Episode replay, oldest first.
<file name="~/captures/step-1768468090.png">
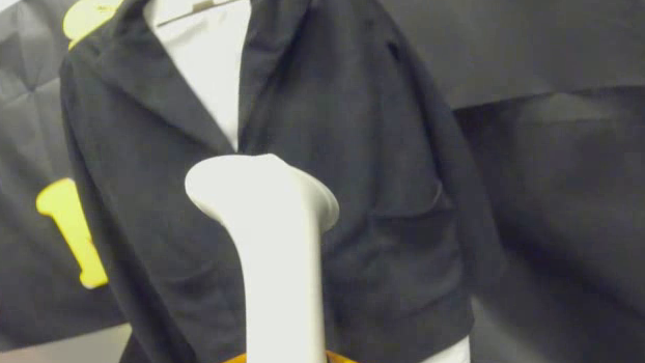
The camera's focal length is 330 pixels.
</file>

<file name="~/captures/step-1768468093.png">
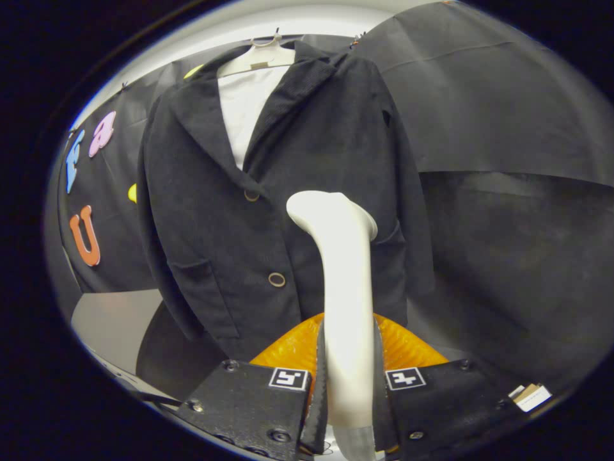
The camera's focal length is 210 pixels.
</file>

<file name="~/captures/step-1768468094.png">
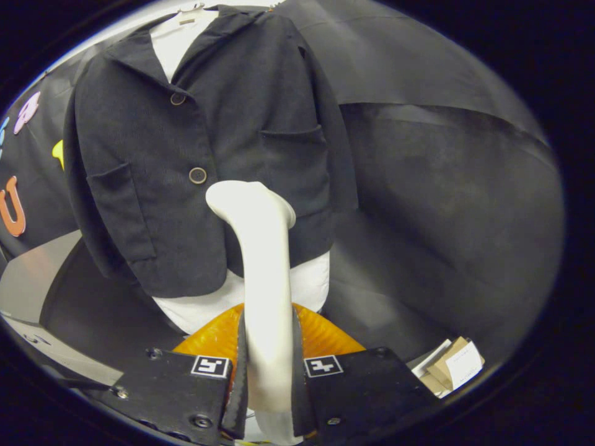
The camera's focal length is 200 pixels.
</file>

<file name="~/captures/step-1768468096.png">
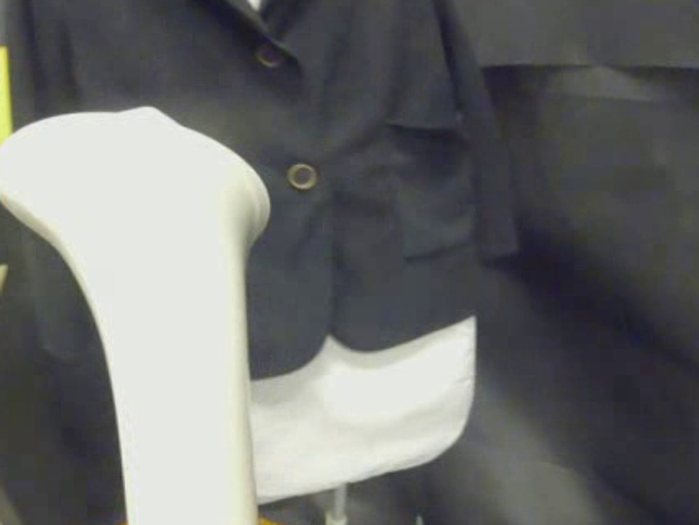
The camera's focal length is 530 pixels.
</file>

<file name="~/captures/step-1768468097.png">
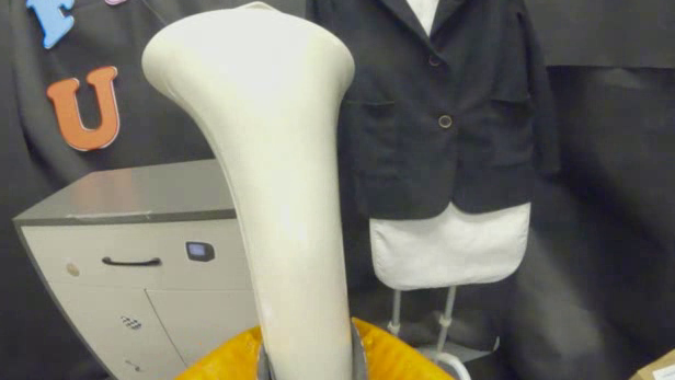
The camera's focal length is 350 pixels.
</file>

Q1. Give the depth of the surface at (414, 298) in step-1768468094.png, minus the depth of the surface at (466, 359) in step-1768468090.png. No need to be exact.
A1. 189 millimeters

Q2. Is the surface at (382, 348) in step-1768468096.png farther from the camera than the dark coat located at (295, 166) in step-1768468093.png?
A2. Yes

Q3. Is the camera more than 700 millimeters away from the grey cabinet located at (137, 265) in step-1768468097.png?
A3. No

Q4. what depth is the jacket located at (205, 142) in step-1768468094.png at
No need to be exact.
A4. Approx. 205 millimeters

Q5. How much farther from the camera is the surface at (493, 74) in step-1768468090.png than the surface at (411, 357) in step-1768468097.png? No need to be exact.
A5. 342 millimeters

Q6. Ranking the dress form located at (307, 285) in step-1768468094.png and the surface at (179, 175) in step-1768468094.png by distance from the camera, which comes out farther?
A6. The dress form located at (307, 285) in step-1768468094.png

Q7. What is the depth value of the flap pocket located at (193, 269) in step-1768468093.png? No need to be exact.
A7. Approx. 254 millimeters

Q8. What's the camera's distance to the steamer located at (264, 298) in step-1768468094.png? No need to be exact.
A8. Approx. 112 millimeters

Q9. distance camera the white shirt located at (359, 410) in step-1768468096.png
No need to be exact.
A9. Approx. 531 millimeters

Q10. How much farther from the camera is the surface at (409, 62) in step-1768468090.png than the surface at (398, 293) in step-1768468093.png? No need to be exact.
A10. 100 millimeters

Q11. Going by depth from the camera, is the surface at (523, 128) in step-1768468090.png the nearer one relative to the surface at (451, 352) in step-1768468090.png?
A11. No

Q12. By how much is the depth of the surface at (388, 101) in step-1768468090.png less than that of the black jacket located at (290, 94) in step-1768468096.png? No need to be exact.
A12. 95 millimeters

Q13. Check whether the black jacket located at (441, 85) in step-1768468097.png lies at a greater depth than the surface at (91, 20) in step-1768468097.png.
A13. No

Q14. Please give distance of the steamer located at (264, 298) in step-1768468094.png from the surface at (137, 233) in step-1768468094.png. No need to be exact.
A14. Approx. 231 millimeters

